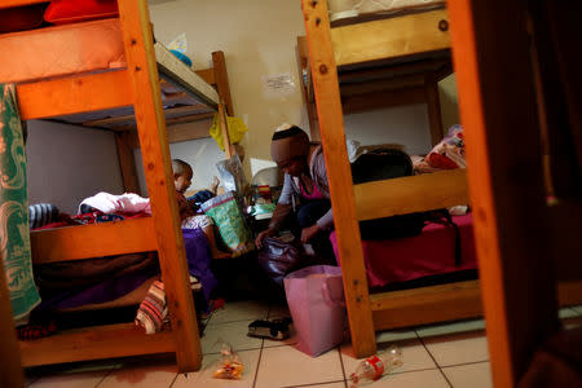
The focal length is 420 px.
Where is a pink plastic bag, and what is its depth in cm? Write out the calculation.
Location: (317, 307)
Endpoints: (312, 265), (321, 353)
Apparent span = √((321 − 312)² + (353 − 265)²) = 88 px
True span ≈ 44.0 cm
Distance from the camera = focal length × true span ÷ apparent span = 420 × 44.0 ÷ 88 = 210.0 cm
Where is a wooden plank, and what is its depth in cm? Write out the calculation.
Location: (95, 344)
Endpoints: (21, 351), (172, 338)
Apparent span = √((172 − 21)² + (351 − 338)²) = 152 px
True span ≈ 76.9 cm
Distance from the camera = focal length × true span ÷ apparent span = 420 × 76.9 ÷ 152 = 212.5 cm
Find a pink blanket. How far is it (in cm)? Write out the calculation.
Location: (418, 254)
Endpoints: (338, 259), (474, 242)
Apparent span = √((474 − 338)² + (259 − 242)²) = 137 px
True span ≈ 71.4 cm
Distance from the camera = focal length × true span ÷ apparent span = 420 × 71.4 ÷ 137 = 218.9 cm
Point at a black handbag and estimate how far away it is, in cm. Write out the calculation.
Location: (281, 258)
Endpoints: (259, 259), (304, 258)
Apparent span = √((304 − 259)² + (259 − 258)²) = 45 px
True span ≈ 28.7 cm
Distance from the camera = focal length × true span ÷ apparent span = 420 × 28.7 ÷ 45 = 267.9 cm
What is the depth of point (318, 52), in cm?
188.9
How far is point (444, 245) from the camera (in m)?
2.176
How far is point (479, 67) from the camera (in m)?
0.911
